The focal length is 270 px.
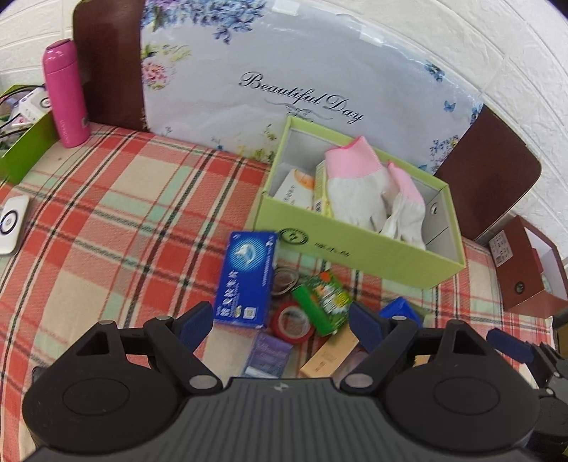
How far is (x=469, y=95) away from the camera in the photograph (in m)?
0.250

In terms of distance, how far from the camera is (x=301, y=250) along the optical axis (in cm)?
33.0

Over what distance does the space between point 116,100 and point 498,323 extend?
2.677ft

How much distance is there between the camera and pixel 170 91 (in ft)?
1.070

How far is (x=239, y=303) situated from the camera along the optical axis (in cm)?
26.2

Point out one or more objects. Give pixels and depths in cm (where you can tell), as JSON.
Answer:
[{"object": "green box", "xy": [359, 245], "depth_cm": 29.4}, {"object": "floral cushion", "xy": [284, 71], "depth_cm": 28.8}, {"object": "pink bottle", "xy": [66, 94]}, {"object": "plaid bedspread", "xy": [117, 199], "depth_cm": 31.0}]

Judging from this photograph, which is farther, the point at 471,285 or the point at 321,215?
the point at 471,285

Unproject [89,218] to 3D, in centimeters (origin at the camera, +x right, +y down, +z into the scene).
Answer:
(-25.3, -3.0, 28.5)

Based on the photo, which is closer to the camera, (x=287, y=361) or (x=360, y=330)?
(x=360, y=330)

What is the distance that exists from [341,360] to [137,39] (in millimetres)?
493

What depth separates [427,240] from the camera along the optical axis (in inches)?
15.24

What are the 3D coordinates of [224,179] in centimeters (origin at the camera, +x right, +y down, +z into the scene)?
(-8.0, -8.9, 37.2)

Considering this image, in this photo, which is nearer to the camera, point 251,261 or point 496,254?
point 251,261

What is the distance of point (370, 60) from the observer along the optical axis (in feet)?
0.837

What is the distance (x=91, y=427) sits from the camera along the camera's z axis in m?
0.035

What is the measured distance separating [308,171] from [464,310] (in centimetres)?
35.8

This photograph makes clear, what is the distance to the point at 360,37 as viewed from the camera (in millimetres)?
233

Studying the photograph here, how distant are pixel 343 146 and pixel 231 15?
0.243m
